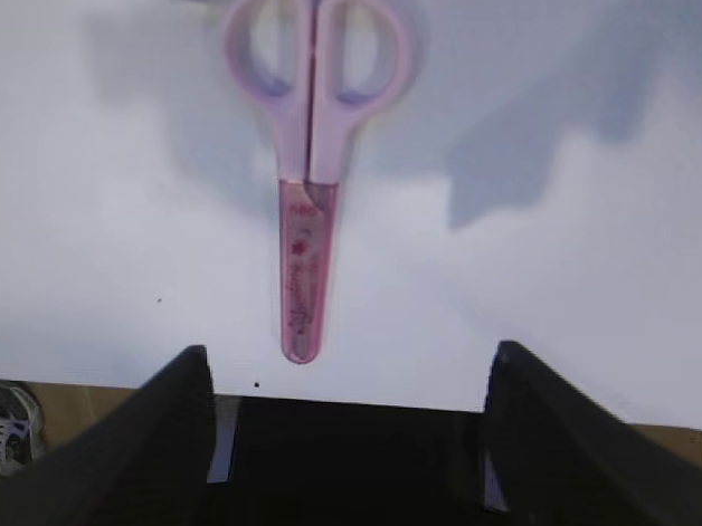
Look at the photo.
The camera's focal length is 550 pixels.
the camera and point (x=671, y=236) more than 0.084 metres apart? (Y/N) Y
Judge whether the pink scissors near (x=310, y=165) lies more than 0.4 metres away from the camera. (Y/N) N
ok so point (x=625, y=101) and point (x=22, y=220), which one is further away from the camera in this shot point (x=22, y=220)
How far does the pink scissors near (x=310, y=165) sit from point (x=569, y=293)? I need it in meters. Digits only. 0.092
what depth is point (x=356, y=77) at
I need it in meters. Digits only. 0.156
Say the depth of point (x=107, y=140). I need it in meters. Digits only. 0.176
So how far is point (x=107, y=140) from point (x=671, y=189)? I need it in meters. Digits only. 0.172
Distance of point (x=671, y=236) relative to point (x=22, y=220)? I need it in meters. Digits only. 0.213
